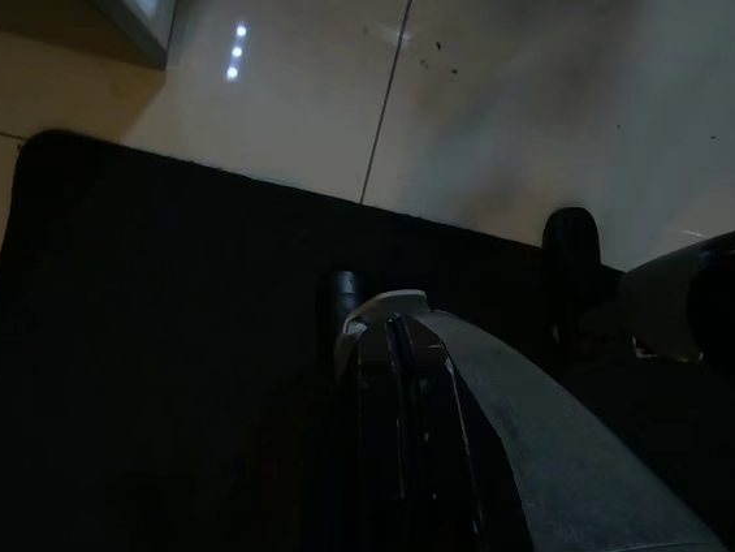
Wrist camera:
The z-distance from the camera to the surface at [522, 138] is 67.4 cm.
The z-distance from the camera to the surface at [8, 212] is 63.4 cm.
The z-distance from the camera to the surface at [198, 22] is 62.7 cm.
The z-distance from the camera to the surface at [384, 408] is 8.1 cm.
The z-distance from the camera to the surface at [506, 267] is 69.8 cm.
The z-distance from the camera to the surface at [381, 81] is 65.6 cm.
